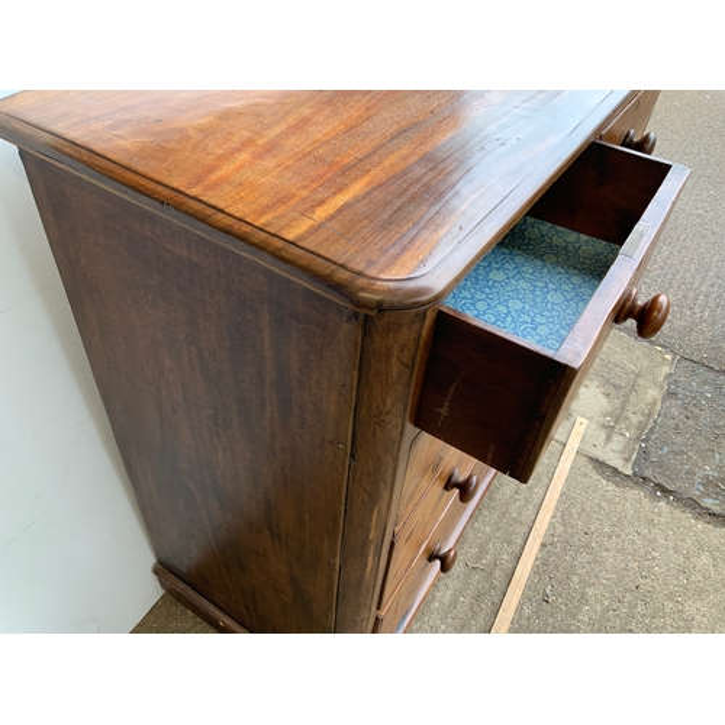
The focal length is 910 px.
[request] Hey, how wide's the turned wooden knob at pixel column 644, row 312 in metres? Return JSON.
[reply] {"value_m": 0.05}
[request] will need to grip the wooden plank on ground at pixel column 538, row 531, how wide is it
Report lengths in metres. Return JSON.
[reply] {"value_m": 0.03}
[request] Range to the turned wooden knob at pixel column 644, row 312 in metres? Return JSON.
[reply] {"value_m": 1.14}
